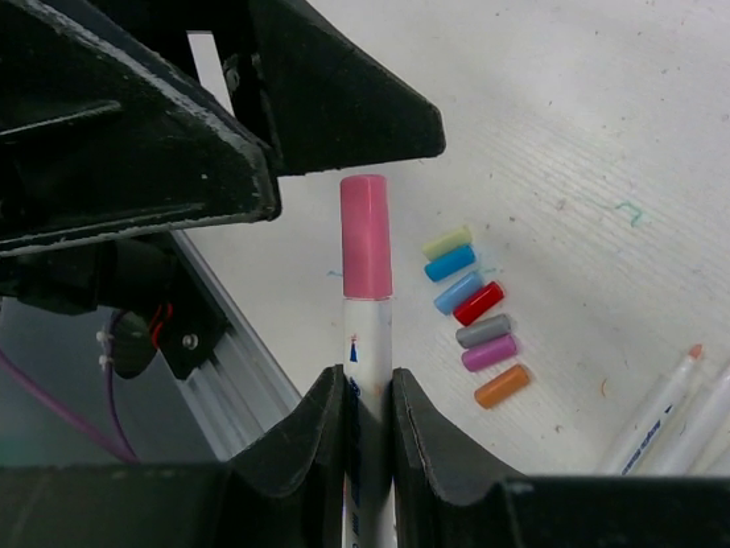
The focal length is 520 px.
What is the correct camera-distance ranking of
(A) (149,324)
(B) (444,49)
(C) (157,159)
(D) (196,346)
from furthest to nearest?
(A) (149,324), (D) (196,346), (B) (444,49), (C) (157,159)

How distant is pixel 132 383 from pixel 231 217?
1.486 ft

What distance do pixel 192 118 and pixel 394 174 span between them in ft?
0.935

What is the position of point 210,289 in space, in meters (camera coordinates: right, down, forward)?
(-0.134, 0.014, 0.454)

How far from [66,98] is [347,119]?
7.3 cm

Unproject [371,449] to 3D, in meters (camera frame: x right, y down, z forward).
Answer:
(0.002, 0.043, 0.124)

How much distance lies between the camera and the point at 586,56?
307 millimetres

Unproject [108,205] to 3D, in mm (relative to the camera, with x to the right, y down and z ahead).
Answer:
(-54, -14, 111)

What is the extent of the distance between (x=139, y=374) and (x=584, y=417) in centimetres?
39.3

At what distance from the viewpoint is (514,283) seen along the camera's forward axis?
0.303m

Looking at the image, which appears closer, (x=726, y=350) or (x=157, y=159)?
(x=157, y=159)

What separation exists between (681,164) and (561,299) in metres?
0.091

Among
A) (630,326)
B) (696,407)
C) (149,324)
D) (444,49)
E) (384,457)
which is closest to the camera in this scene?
(384,457)

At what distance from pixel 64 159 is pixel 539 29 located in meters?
0.306

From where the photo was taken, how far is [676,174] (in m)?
0.265

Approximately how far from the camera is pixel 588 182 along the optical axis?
0.291 m

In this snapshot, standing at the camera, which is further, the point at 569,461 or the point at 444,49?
the point at 444,49

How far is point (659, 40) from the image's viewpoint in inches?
11.20

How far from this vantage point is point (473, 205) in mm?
329

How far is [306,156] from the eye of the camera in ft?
0.541

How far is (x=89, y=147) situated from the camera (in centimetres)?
10.7

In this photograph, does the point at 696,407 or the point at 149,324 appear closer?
the point at 696,407

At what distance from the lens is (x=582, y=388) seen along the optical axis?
0.882 ft
